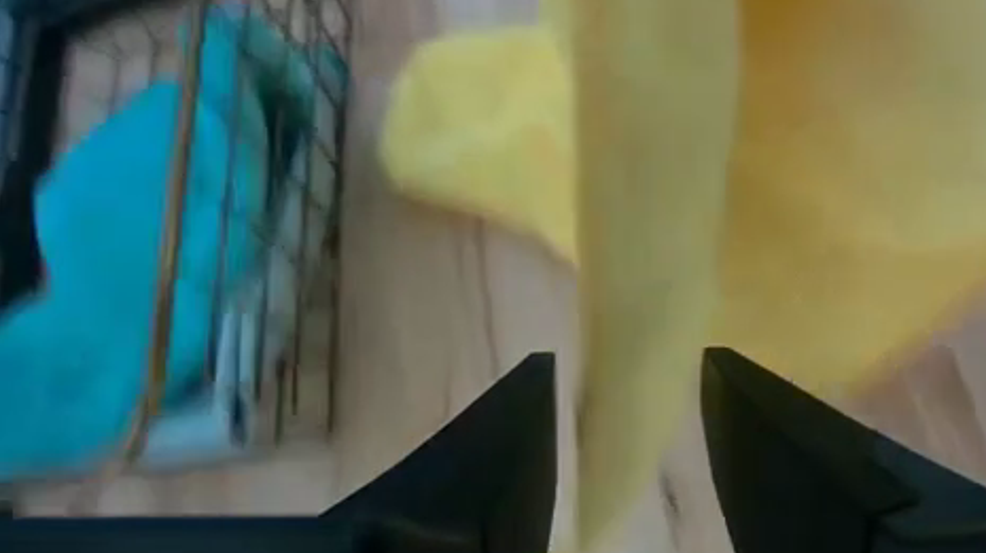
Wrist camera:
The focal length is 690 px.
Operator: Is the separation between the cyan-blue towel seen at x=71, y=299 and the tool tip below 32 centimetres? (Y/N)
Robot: Y.
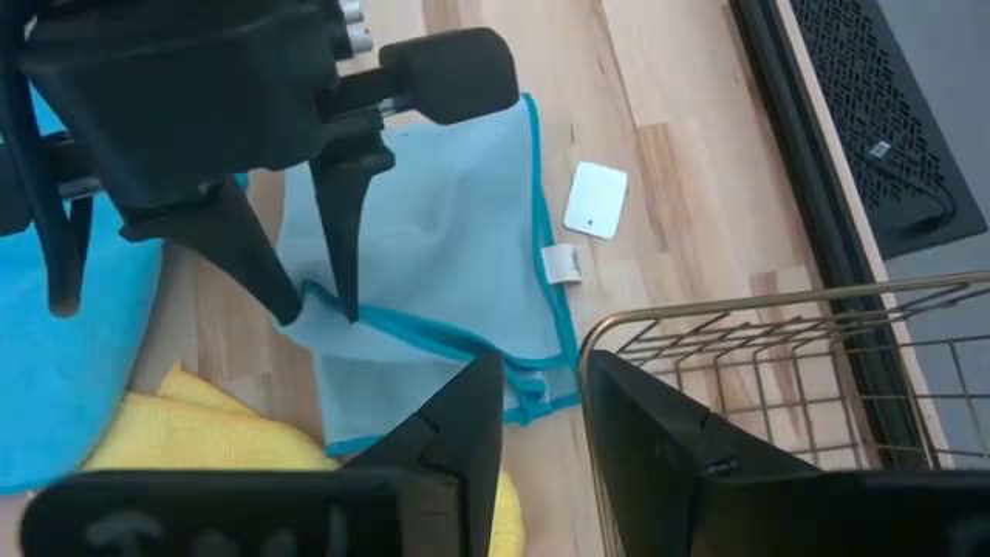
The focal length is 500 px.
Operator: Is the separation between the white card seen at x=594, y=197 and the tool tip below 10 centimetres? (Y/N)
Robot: N.
